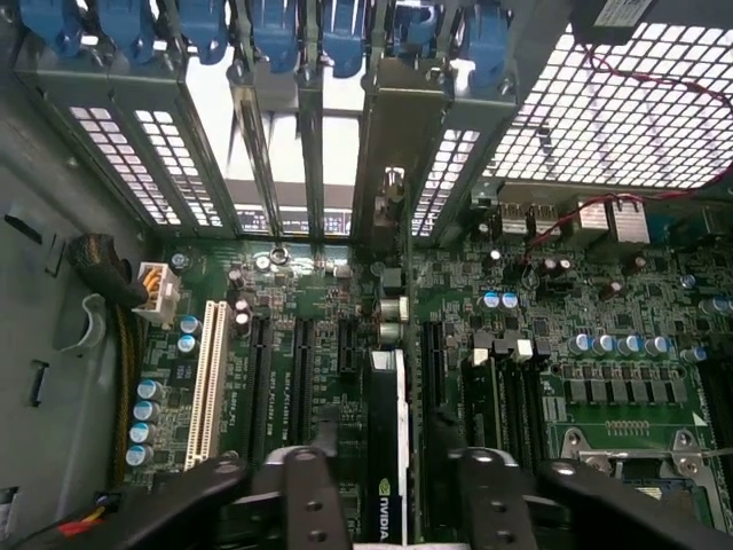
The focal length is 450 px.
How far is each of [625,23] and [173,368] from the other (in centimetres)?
21.1

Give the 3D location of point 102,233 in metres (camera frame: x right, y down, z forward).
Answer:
(-0.108, -0.019, 0.183)

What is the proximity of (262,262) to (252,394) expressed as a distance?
6.6 cm

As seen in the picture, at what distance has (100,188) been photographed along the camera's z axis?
17.9cm

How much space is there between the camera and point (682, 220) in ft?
0.797

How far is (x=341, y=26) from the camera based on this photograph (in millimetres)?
127

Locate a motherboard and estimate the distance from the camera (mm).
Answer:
(597,332), 231 mm

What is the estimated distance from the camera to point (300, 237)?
233 millimetres

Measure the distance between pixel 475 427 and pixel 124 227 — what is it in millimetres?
182

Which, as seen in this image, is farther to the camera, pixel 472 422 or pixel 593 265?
pixel 593 265

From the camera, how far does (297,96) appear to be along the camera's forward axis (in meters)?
0.142

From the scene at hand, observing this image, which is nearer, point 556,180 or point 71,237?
point 71,237

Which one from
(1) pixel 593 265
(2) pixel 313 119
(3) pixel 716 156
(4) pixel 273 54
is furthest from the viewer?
(1) pixel 593 265

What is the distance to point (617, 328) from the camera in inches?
9.16

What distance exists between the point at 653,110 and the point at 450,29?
9.0cm

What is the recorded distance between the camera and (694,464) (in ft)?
0.683

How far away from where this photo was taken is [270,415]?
20.5 centimetres

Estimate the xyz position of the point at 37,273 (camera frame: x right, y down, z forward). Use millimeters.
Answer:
(-107, -2, 145)

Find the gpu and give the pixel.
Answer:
(387,390)
